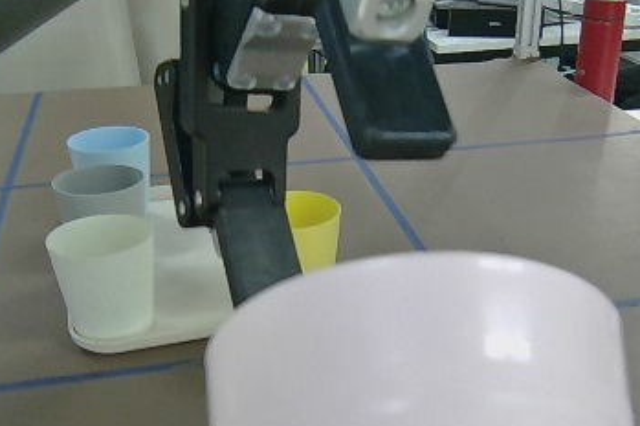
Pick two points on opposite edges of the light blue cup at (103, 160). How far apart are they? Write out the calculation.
Real size ≈ 7.0 cm
Edges: (72, 160), (149, 160)
Size in the image = 149 - 72 = 77 px
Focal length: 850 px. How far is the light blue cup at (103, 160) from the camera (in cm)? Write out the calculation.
Depth = focal length * real size / size in the image = 850 * 7.0 / 77 = 77.3 cm
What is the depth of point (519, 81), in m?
1.31
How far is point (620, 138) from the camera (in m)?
1.07
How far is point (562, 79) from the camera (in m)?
1.32
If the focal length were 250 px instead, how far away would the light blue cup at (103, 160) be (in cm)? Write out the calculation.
Depth = focal length * real size / size in the image = 250 * 7.0 / 77 = 22.7 cm
